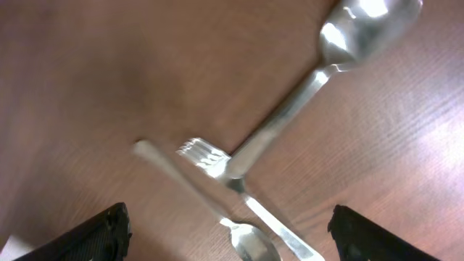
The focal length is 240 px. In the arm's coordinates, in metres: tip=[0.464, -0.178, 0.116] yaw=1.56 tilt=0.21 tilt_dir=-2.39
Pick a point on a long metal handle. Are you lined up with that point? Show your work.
Long metal handle: at (245, 156)
Where the gripper would land: (250, 130)
Error right in the image: about -0.005 m
Error up in the image: about -0.026 m
Image right, in the arm's axes = (cos(yaw), sin(yaw)) = (cos(1.56), sin(1.56)) = (0.011, 1.000)
Image up, in the arm's axes = (-sin(yaw), cos(yaw)) = (-1.000, 0.011)
Move = error right * image right + error up * image up = -0.005 * (0.011, 1.000) + (-0.026) * (-1.000, 0.011) = (0.026, -0.005) m
New position = tip + move = (0.464, -0.178) + (0.026, -0.005) = (0.490, -0.183) m
Distance to move = sqrt(0.026^2 + (-0.005)^2) = 0.026 m
Lined up (within 0.02 m)? 0.026 >= 0.02, so no
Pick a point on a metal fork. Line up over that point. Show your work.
Metal fork: at (210, 159)
Where the gripper would land: (250, 130)
Error right in the image: about -0.039 m
Error up in the image: about -0.030 m
Image right, in the arm's axes = (cos(yaw), sin(yaw)) = (cos(1.56), sin(1.56)) = (0.011, 1.000)
Image up, in the arm's axes = (-sin(yaw), cos(yaw)) = (-1.000, 0.011)
Move = error right * image right + error up * image up = -0.039 * (0.011, 1.000) + (-0.030) * (-1.000, 0.011) = (0.030, -0.039) m
New position = tip + move = (0.464, -0.178) + (0.030, -0.039) = (0.494, -0.217) m
Distance to move = sqrt(0.030^2 + (-0.039)^2) = 0.049 m
Lined up already (within 0.02 m)? 0.049 >= 0.02, so no
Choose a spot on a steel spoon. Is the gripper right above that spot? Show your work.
Steel spoon: at (254, 246)
Where the gripper would land: (250, 130)
Error right in the image: about 0.007 m
Error up in the image: about -0.127 m
Image right, in the arm's axes = (cos(yaw), sin(yaw)) = (cos(1.56), sin(1.56)) = (0.011, 1.000)
Image up, in the arm's axes = (-sin(yaw), cos(yaw)) = (-1.000, 0.011)
Move = error right * image right + error up * image up = 0.007 * (0.011, 1.000) + (-0.127) * (-1.000, 0.011) = (0.127, 0.006) m
New position = tip + move = (0.464, -0.178) + (0.127, 0.006) = (0.591, -0.172) m
Distance to move = sqrt(0.127^2 + 0.006^2) = 0.127 m
Lined up (within 0.02 m)? 0.127 >= 0.02, so no
